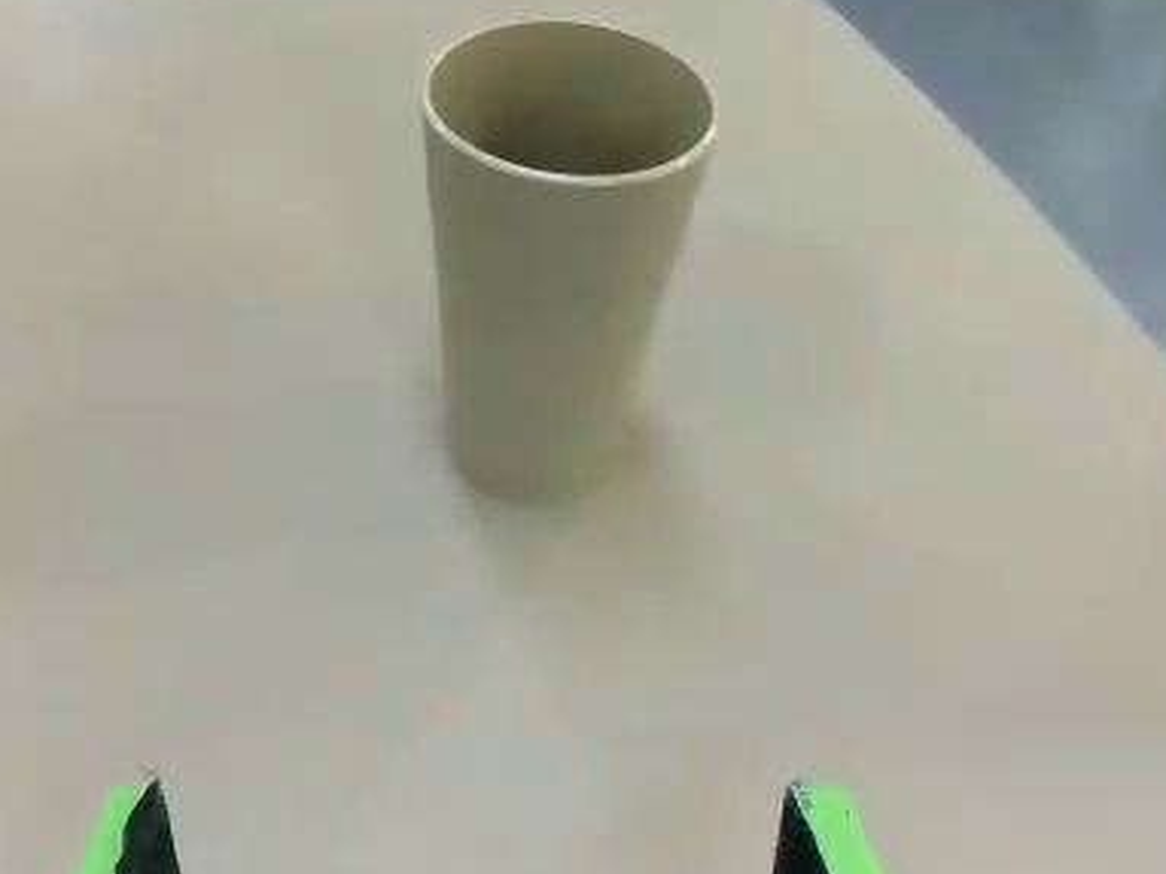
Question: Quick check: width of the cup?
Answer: I'd say 7.3 cm.

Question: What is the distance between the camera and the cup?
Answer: Looks like 34.6 cm.

